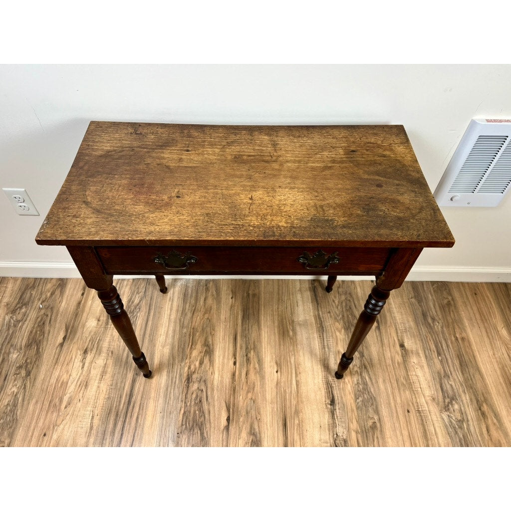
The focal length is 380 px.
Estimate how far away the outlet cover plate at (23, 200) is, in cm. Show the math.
Edges: (2, 188), (39, 215)
Actual size ≈ 14.0 cm
Size in the image = sqrt((39 - 2)^2 + (215 - 188)^2) = 46 px
Depth = focal length * actual size / size in the image = 380 * 14.0 / 46 = 115.7 cm
